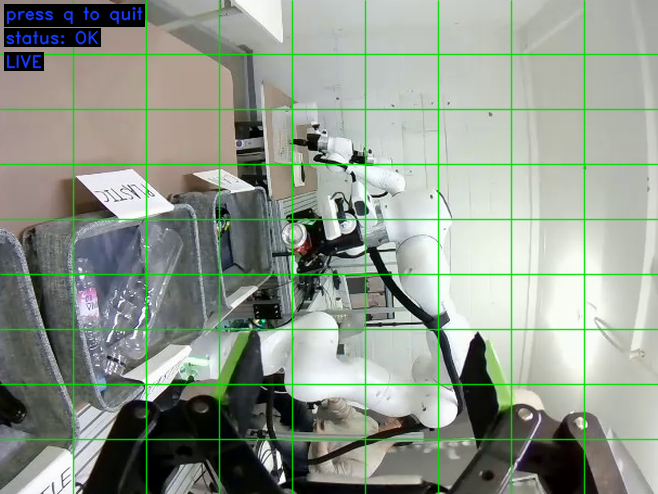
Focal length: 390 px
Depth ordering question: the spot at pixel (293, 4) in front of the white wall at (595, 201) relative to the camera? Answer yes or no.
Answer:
no
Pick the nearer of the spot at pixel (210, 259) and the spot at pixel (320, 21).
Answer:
spot at pixel (210, 259)
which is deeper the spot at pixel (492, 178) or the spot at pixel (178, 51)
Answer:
spot at pixel (492, 178)
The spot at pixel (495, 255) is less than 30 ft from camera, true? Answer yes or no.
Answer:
yes
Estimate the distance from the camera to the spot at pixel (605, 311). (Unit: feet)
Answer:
7
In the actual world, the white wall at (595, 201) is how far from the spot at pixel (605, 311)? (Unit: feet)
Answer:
2
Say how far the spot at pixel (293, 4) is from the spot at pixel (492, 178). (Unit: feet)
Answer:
8
